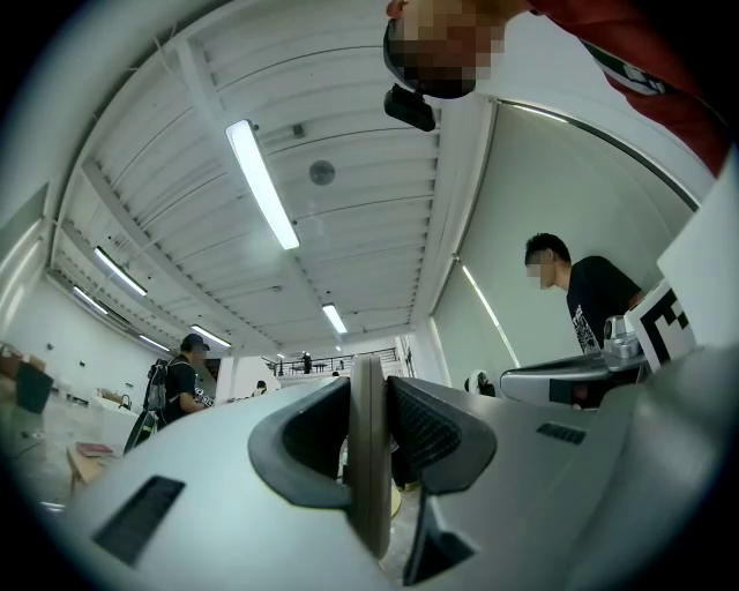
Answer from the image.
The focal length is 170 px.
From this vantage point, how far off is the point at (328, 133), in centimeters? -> ~128.8 cm
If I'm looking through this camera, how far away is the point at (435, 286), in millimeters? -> ~3252 mm
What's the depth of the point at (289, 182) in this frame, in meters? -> ~1.620 m
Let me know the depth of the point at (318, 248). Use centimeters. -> ~243.5 cm
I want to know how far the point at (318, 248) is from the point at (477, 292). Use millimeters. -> ~2360 mm
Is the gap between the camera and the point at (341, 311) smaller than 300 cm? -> No
